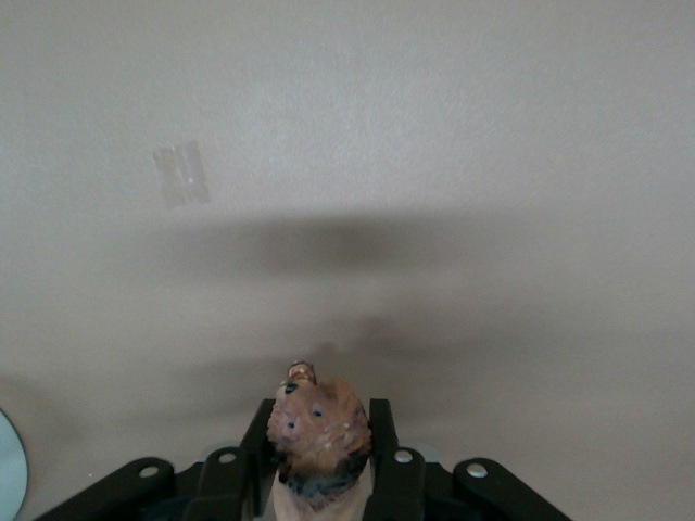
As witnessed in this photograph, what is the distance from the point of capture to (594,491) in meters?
0.242

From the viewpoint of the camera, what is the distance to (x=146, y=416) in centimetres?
23.1

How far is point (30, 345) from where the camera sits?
0.223m

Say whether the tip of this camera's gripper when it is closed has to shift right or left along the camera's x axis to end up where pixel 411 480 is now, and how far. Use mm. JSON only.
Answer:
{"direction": "right", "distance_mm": 26}

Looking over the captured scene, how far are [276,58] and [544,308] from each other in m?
0.184

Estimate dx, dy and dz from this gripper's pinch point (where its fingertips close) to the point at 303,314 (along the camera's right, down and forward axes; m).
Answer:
(-0.014, -0.037, 0.056)

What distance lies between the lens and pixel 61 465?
23.6 centimetres

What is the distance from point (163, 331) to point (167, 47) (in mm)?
140

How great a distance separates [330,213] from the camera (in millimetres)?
211

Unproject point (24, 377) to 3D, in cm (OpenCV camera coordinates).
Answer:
(-17.7, 6.1, 22.6)

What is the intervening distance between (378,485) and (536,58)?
7.75 inches

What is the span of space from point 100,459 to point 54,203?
144 mm

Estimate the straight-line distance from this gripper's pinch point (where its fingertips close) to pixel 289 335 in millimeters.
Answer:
67

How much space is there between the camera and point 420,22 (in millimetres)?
194

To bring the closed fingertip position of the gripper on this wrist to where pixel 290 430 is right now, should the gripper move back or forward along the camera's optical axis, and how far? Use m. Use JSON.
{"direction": "back", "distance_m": 0.036}

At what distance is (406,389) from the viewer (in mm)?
229

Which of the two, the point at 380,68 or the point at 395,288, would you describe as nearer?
the point at 380,68

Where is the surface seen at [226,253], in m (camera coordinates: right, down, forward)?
(-0.063, -0.006, 0.214)

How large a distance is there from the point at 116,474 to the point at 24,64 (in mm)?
196

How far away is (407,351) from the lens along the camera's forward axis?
0.739 ft

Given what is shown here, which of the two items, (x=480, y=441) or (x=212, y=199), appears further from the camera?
(x=480, y=441)

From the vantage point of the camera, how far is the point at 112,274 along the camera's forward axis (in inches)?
8.49

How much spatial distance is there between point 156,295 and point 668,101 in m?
0.272

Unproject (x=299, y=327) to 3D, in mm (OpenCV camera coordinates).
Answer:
(-27, 33, 222)
